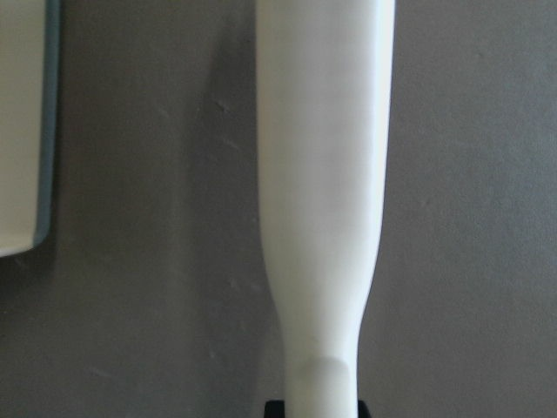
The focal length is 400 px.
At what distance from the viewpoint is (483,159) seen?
21.5 centimetres

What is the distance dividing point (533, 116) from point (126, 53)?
0.217m

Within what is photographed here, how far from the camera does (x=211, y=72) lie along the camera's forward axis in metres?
0.209

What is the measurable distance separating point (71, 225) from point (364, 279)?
16.3cm

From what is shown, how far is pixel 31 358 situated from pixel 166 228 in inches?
4.08

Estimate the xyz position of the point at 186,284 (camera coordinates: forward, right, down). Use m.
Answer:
(0.218, -0.050, 0.042)

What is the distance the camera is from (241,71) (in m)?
0.209

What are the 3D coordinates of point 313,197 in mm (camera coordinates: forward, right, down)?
(121, 10, -3)

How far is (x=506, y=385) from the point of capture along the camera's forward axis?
22.6 cm

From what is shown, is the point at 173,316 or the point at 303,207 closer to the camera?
the point at 303,207

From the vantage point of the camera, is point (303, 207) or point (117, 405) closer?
point (303, 207)

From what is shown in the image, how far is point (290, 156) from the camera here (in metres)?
0.123

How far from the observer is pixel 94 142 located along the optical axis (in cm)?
21.1

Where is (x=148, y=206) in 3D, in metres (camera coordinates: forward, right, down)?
(0.214, -0.070, 0.000)

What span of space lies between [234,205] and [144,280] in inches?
2.51

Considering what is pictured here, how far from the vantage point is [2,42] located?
205mm

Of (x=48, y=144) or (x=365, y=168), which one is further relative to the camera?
(x=48, y=144)

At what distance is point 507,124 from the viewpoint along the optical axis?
0.214 m

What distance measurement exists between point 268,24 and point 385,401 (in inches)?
8.00

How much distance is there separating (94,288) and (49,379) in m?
0.057

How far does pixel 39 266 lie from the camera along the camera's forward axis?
0.216 metres
